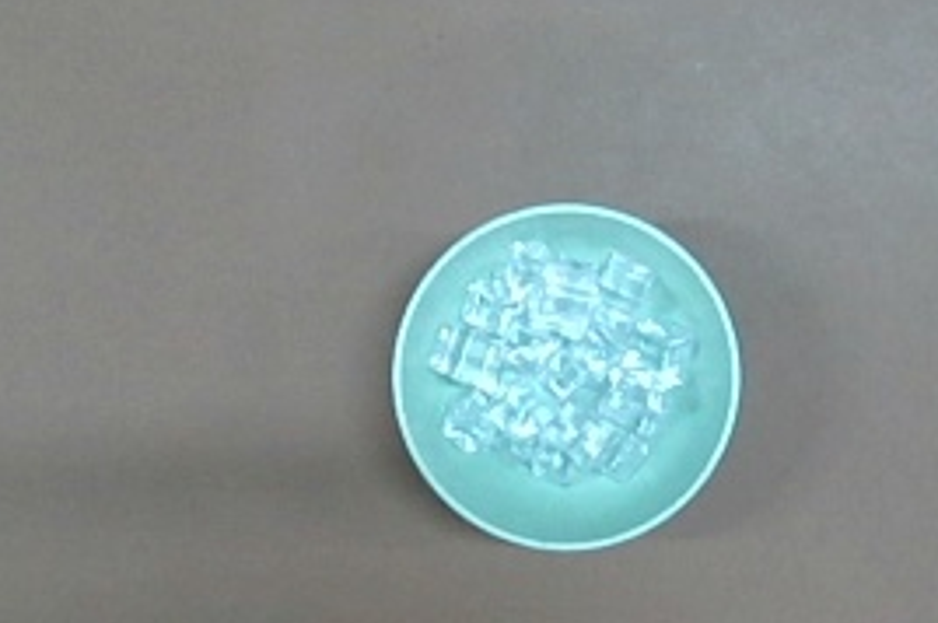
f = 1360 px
The green bowl is approximately 0.133 metres in width.
The green bowl is at a depth of 0.553 metres.
